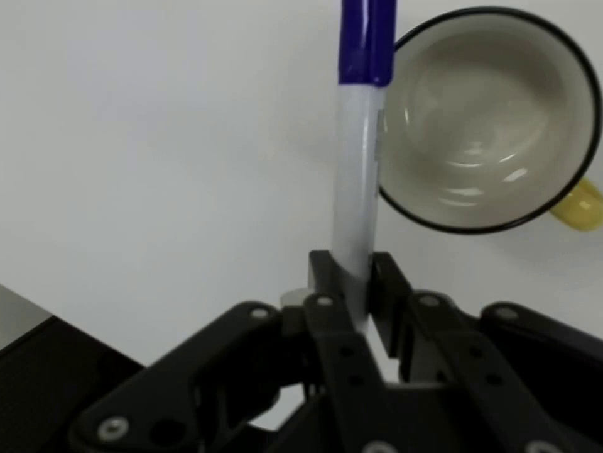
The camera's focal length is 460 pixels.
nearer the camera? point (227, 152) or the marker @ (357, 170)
The marker @ (357, 170).

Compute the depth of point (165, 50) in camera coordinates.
~34.0 cm.

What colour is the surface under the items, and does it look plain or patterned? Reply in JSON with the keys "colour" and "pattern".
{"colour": "white", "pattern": "plain"}

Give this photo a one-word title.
Grasp

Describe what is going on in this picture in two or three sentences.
A black robotic gripper is holding a white marker with a dark blue or purple cap above a white surface. Next to the marker is an empty mug with a pale inside, a dark rim and a yellow handle.

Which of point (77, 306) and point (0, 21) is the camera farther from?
Point (77, 306).

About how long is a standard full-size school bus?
Around 11 to 14 metres

